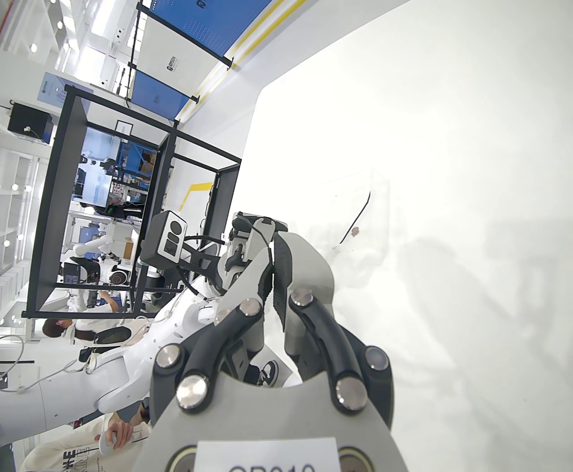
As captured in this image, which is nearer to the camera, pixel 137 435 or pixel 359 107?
pixel 359 107

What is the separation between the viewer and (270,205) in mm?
479

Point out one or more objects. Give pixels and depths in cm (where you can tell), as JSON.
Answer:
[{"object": "black strip", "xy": [360, 213], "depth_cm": 30.3}, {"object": "thin black strand", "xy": [261, 234]}, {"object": "tabletop", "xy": [469, 111], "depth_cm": 21.7}, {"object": "clear tray", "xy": [381, 191]}]

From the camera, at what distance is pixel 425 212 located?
23.7cm

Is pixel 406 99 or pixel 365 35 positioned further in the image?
pixel 365 35

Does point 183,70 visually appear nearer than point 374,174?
No

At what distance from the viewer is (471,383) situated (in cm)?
17.8

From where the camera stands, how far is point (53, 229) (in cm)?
68.6

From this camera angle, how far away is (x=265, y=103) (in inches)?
23.25

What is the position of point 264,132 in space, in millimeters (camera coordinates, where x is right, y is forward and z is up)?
(-37, 562, 264)

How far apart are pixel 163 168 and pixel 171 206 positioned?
329.4 centimetres

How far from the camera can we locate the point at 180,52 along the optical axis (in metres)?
2.716

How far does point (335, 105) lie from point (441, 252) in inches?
12.13

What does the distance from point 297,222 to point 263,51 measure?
2600 millimetres

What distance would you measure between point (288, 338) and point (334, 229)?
0.265m

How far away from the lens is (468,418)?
0.173 metres

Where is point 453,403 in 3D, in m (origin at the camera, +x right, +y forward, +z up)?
(0.164, 0.184, -0.159)

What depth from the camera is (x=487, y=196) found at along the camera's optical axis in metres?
0.195
